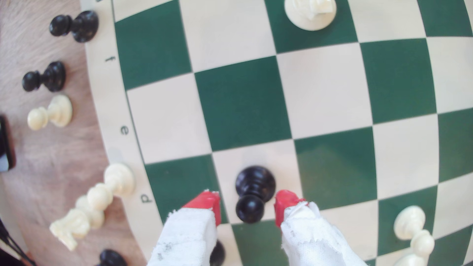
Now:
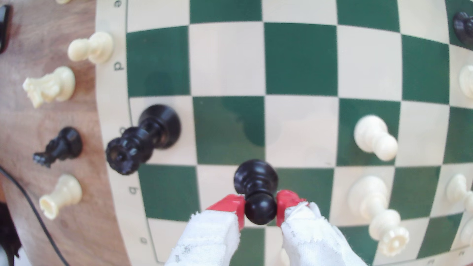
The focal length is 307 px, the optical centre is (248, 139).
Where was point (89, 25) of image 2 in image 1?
[98, 155]
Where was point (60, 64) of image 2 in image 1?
[79, 192]
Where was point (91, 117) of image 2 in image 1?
[129, 243]
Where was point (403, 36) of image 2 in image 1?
[438, 116]
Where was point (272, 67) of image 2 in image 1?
[307, 186]
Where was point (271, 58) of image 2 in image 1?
[305, 177]
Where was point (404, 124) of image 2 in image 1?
[440, 202]
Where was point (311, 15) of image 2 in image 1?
[342, 120]
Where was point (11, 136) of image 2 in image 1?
[48, 248]
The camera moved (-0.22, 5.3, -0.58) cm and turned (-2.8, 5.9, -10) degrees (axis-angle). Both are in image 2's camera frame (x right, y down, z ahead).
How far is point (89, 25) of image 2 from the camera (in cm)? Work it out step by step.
Same point in image 1: (98, 155)
Lens distortion: too large to triangulate
Depth by eye ≈ 14.3 cm
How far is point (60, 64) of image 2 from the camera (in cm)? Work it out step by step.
Same point in image 1: (79, 192)
Lens distortion: too large to triangulate
Depth by eye ≈ 15.1 cm
